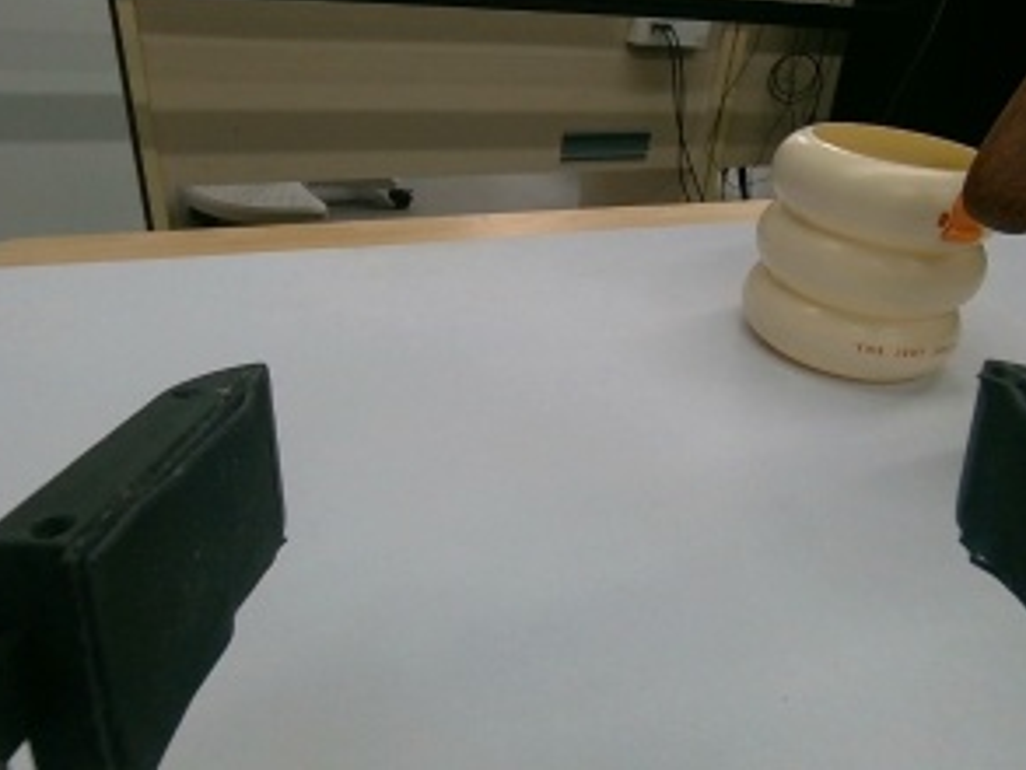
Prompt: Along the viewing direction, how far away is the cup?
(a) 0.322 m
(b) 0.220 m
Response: a

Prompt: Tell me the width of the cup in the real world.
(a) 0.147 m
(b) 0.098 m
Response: b

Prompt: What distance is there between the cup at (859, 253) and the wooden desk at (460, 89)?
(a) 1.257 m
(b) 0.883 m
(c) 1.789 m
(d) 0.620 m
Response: a

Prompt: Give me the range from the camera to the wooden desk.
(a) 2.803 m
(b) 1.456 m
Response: b

